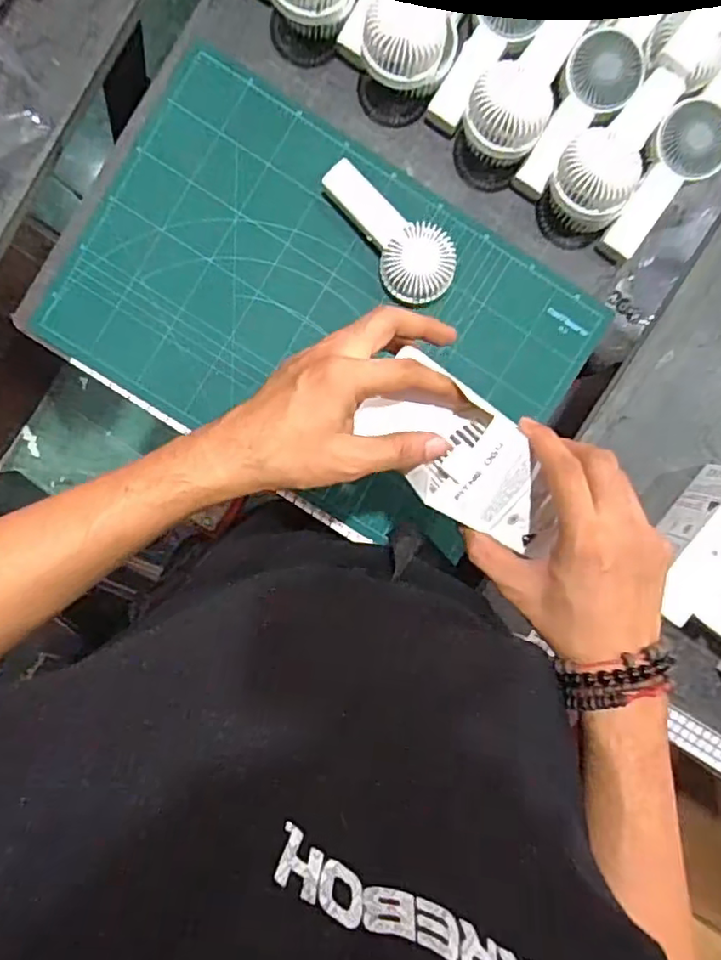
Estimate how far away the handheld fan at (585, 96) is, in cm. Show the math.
Opposite edges: (628, 33), (521, 194)
Real span ≈ 16.9 cm
Span in the image = √((628 - 521)² + (194 - 33)²) = 193 px
Focal length ≈ 610 px
Depth = focal length × real span / span in the image = 610 × 16.9 / 193 = 53.4 cm
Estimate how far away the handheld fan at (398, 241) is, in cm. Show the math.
Opposite edges: (344, 158), (434, 302)
Real span ≈ 15.0 cm
Span in the image = √((434 - 344)² + (302 - 158)²) = 170 px
Depth = focal length × real span / span in the image = 610 × 15.0 / 170 = 53.8 cm
